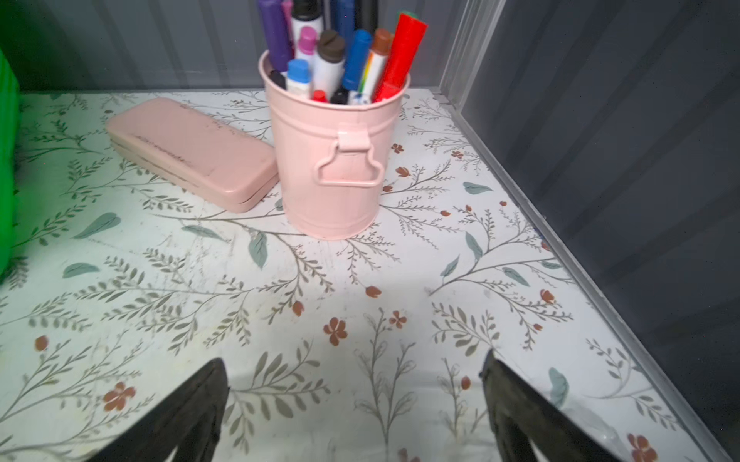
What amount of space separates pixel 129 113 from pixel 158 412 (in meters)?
0.289

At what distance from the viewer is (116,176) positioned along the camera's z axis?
0.794ft

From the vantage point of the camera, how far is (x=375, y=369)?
0.560ft

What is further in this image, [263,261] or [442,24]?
[442,24]

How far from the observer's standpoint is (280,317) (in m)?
0.184

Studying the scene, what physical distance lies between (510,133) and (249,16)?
381 mm

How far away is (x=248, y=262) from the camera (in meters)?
0.206

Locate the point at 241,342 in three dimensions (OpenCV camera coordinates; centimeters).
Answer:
(-7.7, 7.1, 17.1)

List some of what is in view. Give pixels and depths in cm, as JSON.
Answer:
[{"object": "pink case", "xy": [192, 155], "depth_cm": 22.8}]

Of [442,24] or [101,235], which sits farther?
[442,24]

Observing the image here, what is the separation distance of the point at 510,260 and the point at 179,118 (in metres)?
0.342

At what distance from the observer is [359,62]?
0.471ft

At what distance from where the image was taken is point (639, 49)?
22.1 centimetres

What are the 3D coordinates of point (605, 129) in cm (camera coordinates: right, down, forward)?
(23.8, -8.7, 24.9)

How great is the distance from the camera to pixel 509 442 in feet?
0.266

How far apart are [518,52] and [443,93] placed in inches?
5.77

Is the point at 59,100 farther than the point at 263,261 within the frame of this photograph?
Yes

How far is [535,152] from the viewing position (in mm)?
318
